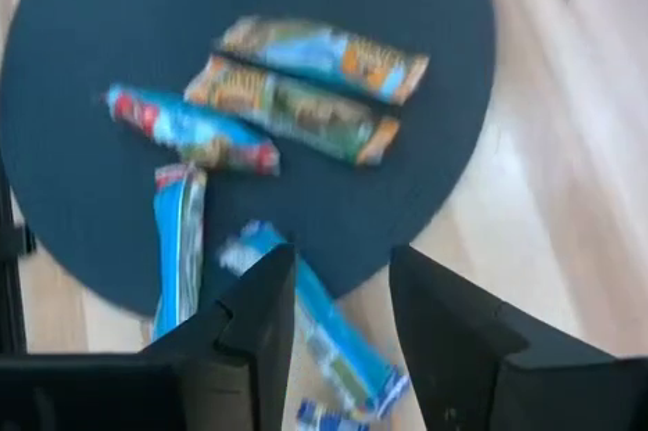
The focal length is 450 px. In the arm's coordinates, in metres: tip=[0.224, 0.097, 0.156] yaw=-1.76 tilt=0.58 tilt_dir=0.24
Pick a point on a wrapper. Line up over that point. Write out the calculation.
Wrapper: at (305, 114)
Going straight down, the gripper lands at: (392, 259)
Offset right in the picture ≈ -0.049 m
Offset up in the picture ≈ 0.088 m
Picture right, in the arm's axes = (cos(yaw), sin(yaw)) = (cos(-1.76), sin(-1.76)) = (-0.188, -0.982)
Picture up, in the arm's axes = (-sin(yaw), cos(yaw)) = (0.982, -0.188)
Move = offset right * picture right + offset up * picture up = -0.049 * (-0.188, -0.982) + 0.088 * (0.982, -0.188) = (0.096, 0.032) m
Target = tip + move = (0.224, 0.097) + (0.096, 0.032) = (0.320, 0.129) m
Distance to move = sqrt(0.096^2 + 0.032^2) = 0.101 m
Already lined up (within 0.02 m)? 0.101 >= 0.02, so no
